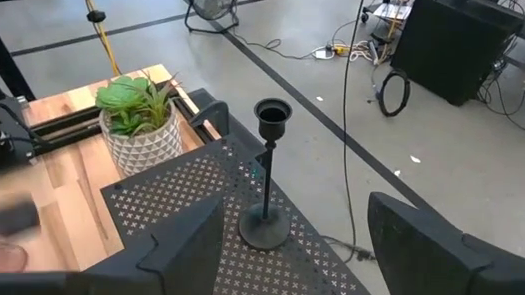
The sideways and vertical offset from the gripper's axis to the black candle stick holder at x=265, y=225 is 1.5 cm to the left and 18.1 cm down.
Along the tool axis, the black candle stick holder at x=265, y=225 sits beyond the tool tip by 26.2 cm.
